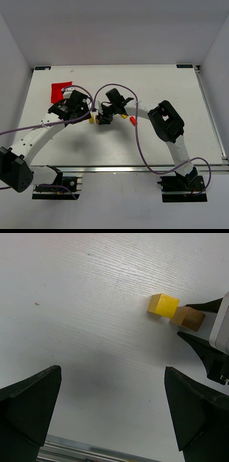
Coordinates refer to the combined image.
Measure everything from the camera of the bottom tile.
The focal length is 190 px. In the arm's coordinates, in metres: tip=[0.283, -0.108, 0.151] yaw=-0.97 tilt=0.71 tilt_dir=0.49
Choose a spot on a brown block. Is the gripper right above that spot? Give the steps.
Brown block: at (190, 317)
Spot straight below the gripper: (107, 343)
Offset right in the image: about 0.101 m
Offset up in the image: about 0.040 m
Image right, in the arm's axes = (cos(yaw), sin(yaw)) = (cos(-0.97), sin(-0.97)) = (0.565, -0.825)
Image up, in the arm's axes = (-sin(yaw), cos(yaw)) = (0.825, 0.565)
Move = offset right * image right + offset up * image up = 0.101 * (0.565, -0.825) + 0.040 * (0.825, 0.565) = (0.090, -0.061) m
Target = tip + move = (0.283, -0.108) + (0.090, -0.061) = (0.373, -0.169) m
Length of the move = sqrt(0.090^2 + (-0.061)^2) = 0.109 m
Lined up (within 0.02 m)? 0.109 >= 0.02, so no
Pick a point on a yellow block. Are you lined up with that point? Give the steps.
Yellow block: at (163, 304)
Spot straight below the gripper: (107, 343)
Offset right in the image: about 0.067 m
Offset up in the image: about 0.056 m
Image right, in the arm's axes = (cos(yaw), sin(yaw)) = (cos(-0.97), sin(-0.97)) = (0.565, -0.825)
Image up, in the arm's axes = (-sin(yaw), cos(yaw)) = (0.825, 0.565)
Move = offset right * image right + offset up * image up = 0.067 * (0.565, -0.825) + 0.056 * (0.825, 0.565) = (0.084, -0.024) m
Target = tip + move = (0.283, -0.108) + (0.084, -0.024) = (0.367, -0.132) m
Length of the move = sqrt(0.084^2 + (-0.024)^2) = 0.087 m
Lined up (within 0.02 m)? 0.087 >= 0.02, so no
